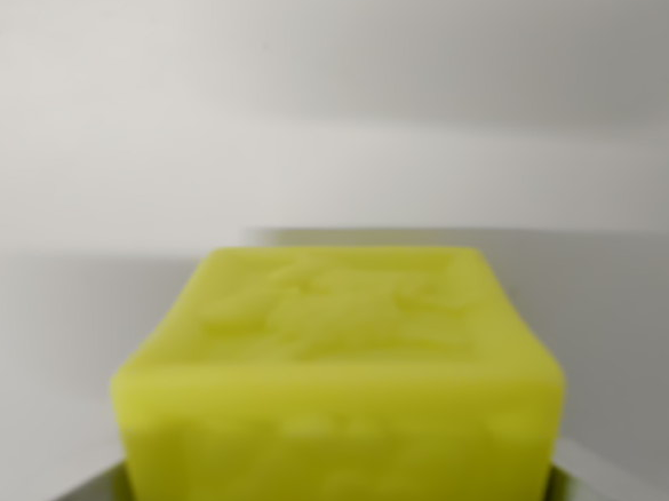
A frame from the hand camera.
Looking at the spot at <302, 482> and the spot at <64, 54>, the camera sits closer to the spot at <302, 482>.
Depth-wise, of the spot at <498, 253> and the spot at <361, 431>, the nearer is the spot at <361, 431>.
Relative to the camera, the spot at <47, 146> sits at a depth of 5.0 inches.
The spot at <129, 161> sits 5.0 inches from the camera.
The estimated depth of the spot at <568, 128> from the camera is 4.7 inches.
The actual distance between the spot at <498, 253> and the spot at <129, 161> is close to 3.3 inches.
